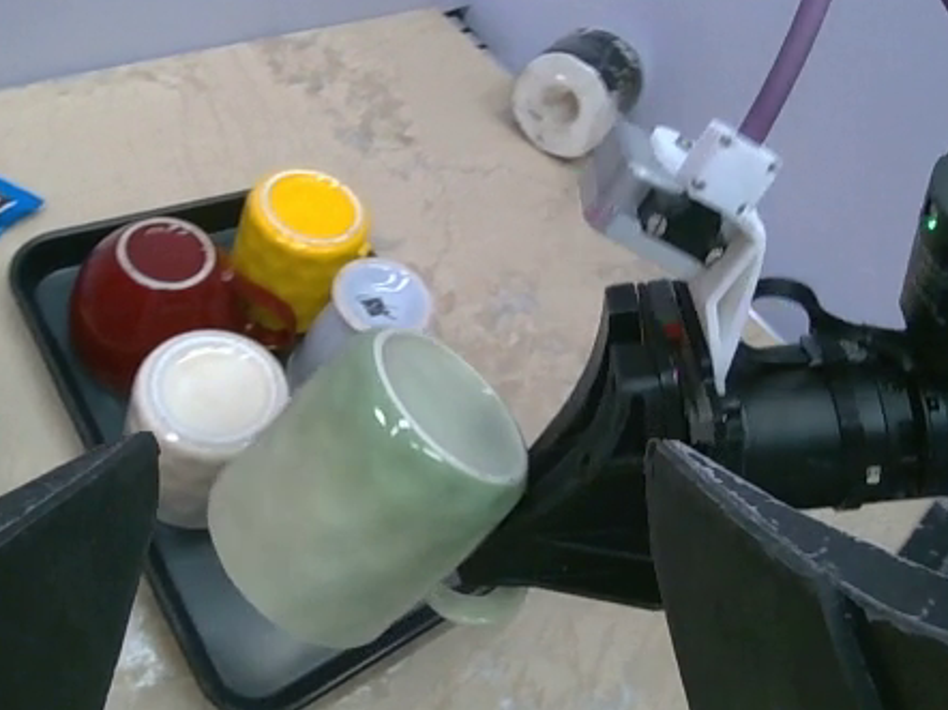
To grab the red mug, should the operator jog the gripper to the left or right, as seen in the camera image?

left

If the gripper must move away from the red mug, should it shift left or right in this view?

right

